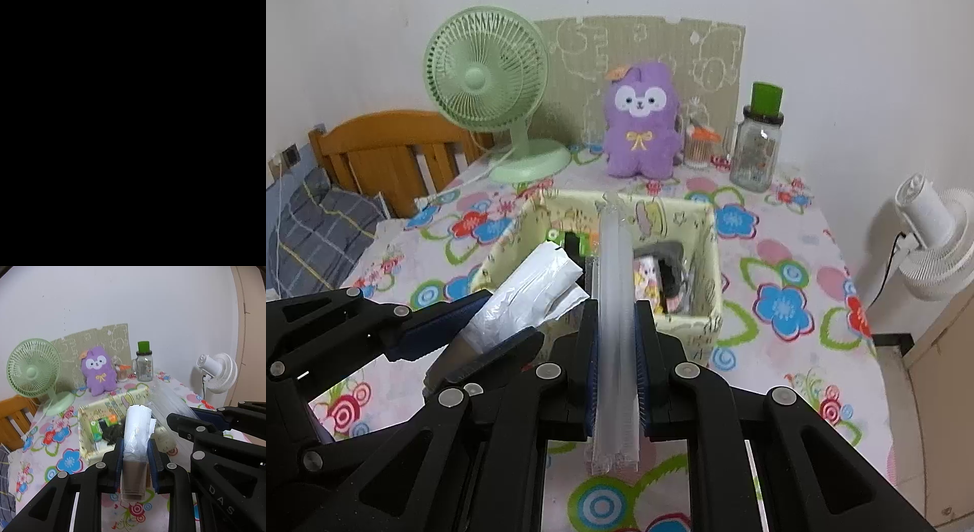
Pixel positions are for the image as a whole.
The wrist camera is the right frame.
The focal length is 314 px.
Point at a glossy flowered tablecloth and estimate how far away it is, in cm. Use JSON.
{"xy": [785, 305], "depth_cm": 32.0}
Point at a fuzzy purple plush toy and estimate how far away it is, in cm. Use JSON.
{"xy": [642, 121], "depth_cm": 50.9}
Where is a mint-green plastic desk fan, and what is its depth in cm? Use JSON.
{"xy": [488, 78], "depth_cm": 39.6}
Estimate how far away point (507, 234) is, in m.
0.281
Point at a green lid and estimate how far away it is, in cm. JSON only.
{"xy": [766, 99], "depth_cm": 42.4}
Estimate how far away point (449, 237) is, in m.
0.433
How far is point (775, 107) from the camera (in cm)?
42.7
